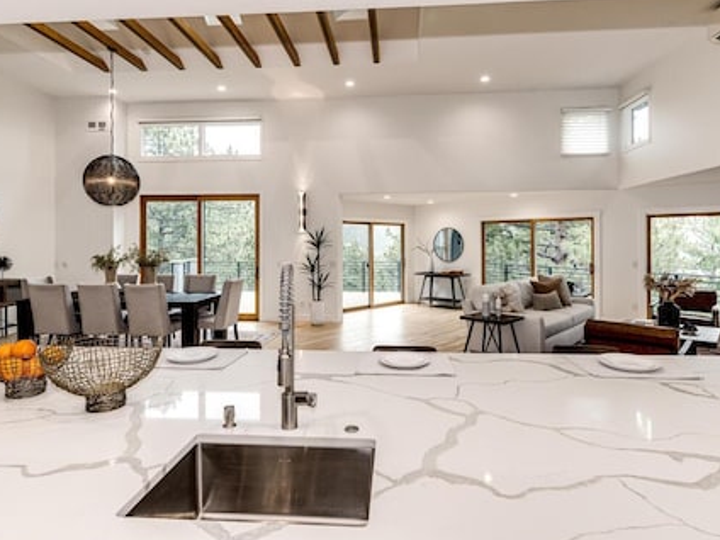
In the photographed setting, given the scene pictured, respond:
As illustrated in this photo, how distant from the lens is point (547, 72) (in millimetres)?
6737

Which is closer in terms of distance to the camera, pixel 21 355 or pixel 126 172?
pixel 21 355

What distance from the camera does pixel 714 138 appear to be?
207 inches

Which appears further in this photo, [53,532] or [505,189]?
[505,189]

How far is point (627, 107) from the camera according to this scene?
7241mm

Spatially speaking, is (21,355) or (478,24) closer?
(21,355)

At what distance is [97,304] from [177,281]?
5.85ft

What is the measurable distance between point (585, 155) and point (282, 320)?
295 inches

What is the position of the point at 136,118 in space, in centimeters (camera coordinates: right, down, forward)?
(-366, -249, 776)

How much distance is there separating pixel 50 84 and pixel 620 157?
842 cm

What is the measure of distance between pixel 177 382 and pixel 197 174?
6.72m

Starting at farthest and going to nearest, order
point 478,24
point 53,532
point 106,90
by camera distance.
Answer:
point 106,90 > point 478,24 > point 53,532

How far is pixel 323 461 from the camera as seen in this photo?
1262 mm

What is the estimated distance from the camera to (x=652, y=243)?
7960 millimetres

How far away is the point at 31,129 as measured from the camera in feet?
22.8

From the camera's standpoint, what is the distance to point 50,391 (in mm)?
1575

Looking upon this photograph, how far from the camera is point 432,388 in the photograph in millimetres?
1672

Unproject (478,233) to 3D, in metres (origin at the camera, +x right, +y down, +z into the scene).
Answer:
(2.36, -0.76, 10.19)

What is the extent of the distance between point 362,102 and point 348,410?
273 inches

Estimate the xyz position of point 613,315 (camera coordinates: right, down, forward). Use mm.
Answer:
(3981, 687, 8168)

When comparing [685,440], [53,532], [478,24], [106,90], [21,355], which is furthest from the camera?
[106,90]

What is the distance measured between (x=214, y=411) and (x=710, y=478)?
1.17 metres

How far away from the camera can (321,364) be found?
1.98 metres
